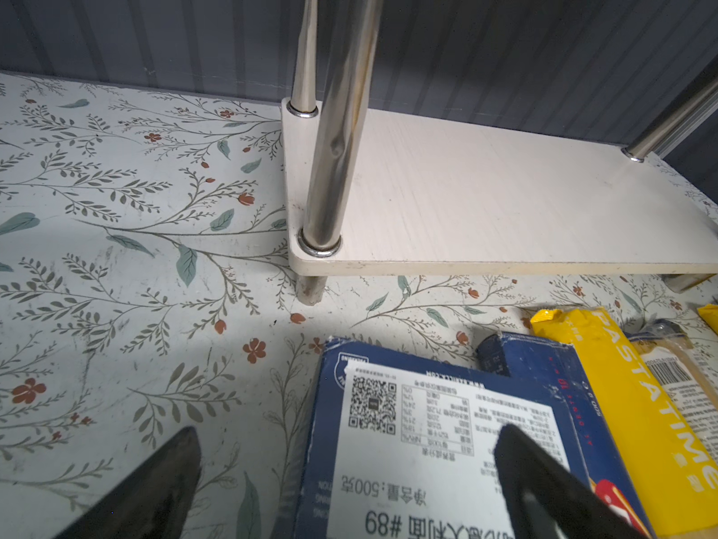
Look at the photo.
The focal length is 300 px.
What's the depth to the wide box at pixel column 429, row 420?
0.143 m
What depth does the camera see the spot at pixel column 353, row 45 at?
0.115 m
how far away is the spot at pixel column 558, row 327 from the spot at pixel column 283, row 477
0.254 m
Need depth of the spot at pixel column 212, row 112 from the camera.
0.365 m
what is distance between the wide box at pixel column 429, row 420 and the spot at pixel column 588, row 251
0.231 m
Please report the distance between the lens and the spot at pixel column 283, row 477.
0.179 m
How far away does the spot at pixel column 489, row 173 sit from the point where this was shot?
0.314 m
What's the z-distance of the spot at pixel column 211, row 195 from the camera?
0.289 m
